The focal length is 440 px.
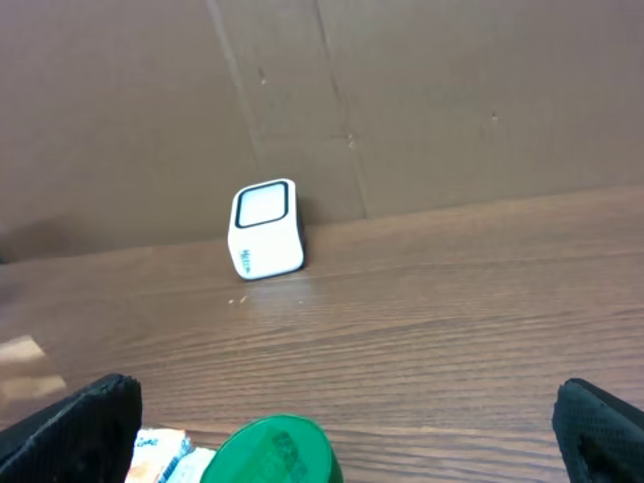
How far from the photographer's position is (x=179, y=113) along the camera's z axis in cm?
65.7

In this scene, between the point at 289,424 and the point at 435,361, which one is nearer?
the point at 289,424

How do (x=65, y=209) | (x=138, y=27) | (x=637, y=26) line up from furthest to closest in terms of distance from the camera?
1. (x=65, y=209)
2. (x=138, y=27)
3. (x=637, y=26)

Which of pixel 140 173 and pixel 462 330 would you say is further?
pixel 140 173

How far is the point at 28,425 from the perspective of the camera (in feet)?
0.23

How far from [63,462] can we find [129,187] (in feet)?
2.45

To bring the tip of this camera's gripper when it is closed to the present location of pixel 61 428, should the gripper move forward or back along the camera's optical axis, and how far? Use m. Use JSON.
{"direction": "back", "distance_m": 0.021}

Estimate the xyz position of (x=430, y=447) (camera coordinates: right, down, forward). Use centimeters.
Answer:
(7.1, 13.4, 27.9)

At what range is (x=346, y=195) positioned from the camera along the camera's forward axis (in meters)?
0.64

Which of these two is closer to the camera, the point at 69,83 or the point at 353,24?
the point at 353,24

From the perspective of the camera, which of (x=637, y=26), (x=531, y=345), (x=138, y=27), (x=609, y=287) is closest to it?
(x=531, y=345)

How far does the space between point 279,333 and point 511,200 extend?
0.35 m

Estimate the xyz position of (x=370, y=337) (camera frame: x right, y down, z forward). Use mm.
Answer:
(45, 87, 395)

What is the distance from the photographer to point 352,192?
634mm

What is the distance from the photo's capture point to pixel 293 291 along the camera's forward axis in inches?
19.94

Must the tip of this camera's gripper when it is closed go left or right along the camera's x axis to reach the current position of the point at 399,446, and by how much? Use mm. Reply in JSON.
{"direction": "right", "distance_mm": 46}

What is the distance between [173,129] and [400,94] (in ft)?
1.14

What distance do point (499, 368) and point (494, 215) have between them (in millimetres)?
268

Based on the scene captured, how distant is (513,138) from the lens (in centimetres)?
53.4

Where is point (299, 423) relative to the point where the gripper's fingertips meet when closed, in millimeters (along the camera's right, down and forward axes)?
(-16, 55, 120)

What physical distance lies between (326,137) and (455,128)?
17.4 cm

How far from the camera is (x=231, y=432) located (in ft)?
1.12

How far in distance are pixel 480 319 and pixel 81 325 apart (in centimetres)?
49.6

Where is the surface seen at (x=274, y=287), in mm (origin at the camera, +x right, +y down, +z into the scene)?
(-56, 56, 529)

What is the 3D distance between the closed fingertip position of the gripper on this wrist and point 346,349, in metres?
0.30

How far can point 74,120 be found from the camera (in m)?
0.72

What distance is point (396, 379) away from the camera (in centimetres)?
34.1
